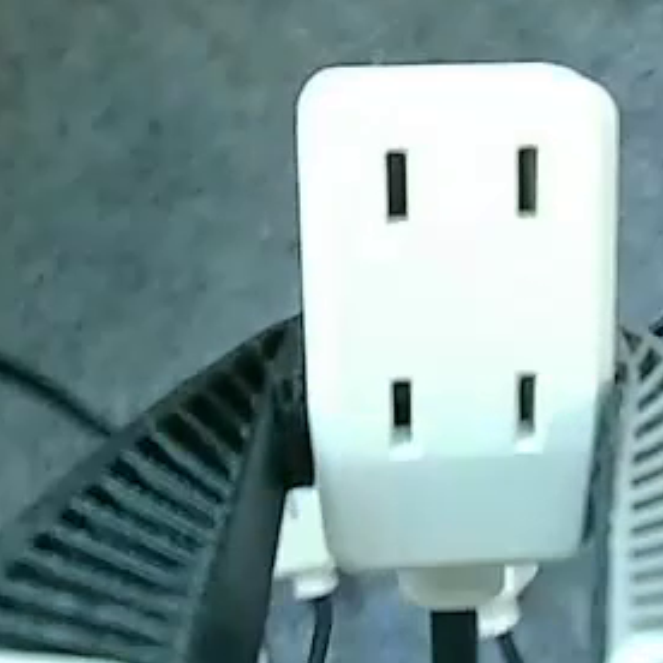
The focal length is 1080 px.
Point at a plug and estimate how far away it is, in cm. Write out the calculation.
Position in the image: (455, 183)
Edge pixels: (306, 336), (613, 336)
Apparent size = 613 - 306 = 307 px
Physical size ~ 3.1 cm
Depth = focal length * physical size / apparent size = 1080 * 3.1 / 307 = 10.9 cm
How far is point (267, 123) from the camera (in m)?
0.292
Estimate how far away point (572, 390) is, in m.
0.111
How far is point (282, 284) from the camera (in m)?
0.295
